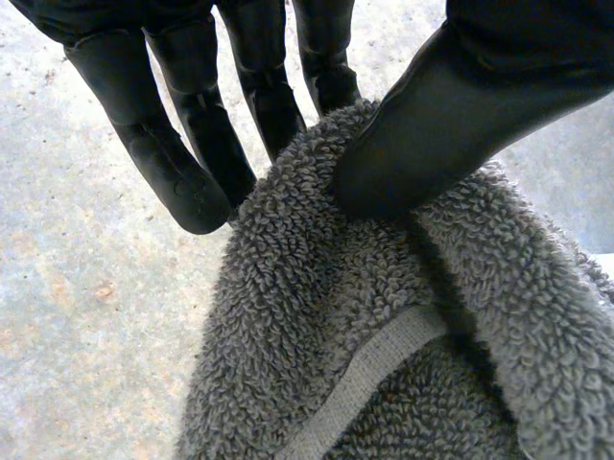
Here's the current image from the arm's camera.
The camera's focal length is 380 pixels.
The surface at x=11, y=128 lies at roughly 58.9 centimetres from the camera.
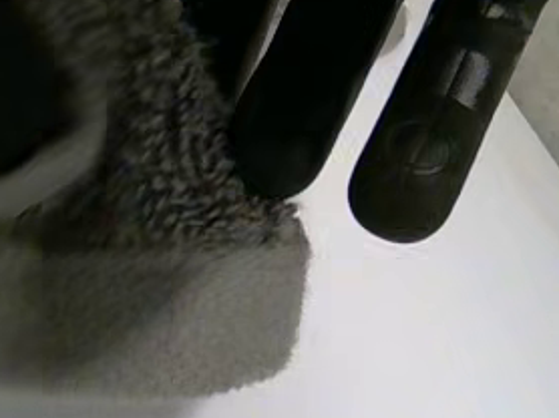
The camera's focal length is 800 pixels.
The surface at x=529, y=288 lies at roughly 36.9 centimetres from the camera.
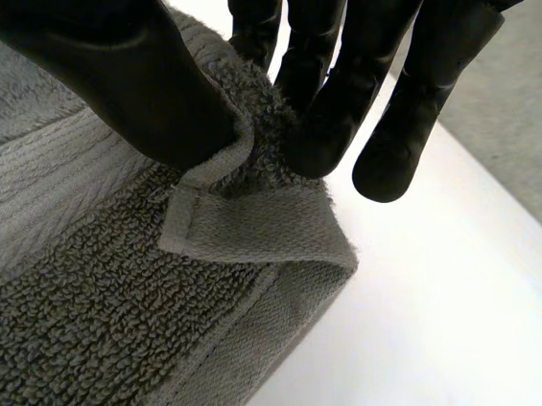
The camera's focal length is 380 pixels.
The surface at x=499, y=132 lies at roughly 49.0 centimetres from the camera.
